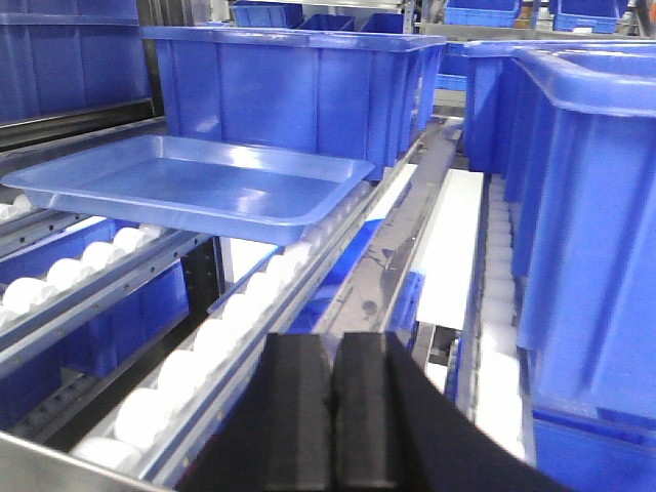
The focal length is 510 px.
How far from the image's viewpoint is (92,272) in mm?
409

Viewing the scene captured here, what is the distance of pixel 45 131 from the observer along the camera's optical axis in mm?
725

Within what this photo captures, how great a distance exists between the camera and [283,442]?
76mm

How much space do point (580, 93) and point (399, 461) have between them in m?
0.194

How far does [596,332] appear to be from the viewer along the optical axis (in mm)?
260

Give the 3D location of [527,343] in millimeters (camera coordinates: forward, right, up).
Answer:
(297, 118, -68)

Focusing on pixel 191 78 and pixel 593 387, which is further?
pixel 191 78

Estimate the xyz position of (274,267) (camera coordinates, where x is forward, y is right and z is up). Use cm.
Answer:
(41.6, -4.3, -3.2)

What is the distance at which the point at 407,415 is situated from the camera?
81mm

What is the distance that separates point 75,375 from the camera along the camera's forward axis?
1.041 meters

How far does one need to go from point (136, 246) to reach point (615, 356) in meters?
0.382

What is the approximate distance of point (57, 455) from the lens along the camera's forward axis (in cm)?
20.6

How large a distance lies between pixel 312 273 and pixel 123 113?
1.885ft

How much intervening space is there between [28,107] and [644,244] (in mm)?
769

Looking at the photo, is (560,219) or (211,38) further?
(211,38)

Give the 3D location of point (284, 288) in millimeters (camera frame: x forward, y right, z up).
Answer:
(404, -34, -48)

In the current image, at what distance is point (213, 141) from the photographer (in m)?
0.684

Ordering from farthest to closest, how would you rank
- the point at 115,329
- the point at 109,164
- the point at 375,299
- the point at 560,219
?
1. the point at 115,329
2. the point at 109,164
3. the point at 375,299
4. the point at 560,219

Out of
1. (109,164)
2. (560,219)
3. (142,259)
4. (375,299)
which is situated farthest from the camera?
(109,164)

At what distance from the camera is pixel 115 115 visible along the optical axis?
0.837m

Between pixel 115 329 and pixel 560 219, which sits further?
pixel 115 329

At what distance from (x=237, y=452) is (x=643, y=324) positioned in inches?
9.65

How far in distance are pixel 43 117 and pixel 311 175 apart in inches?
16.22
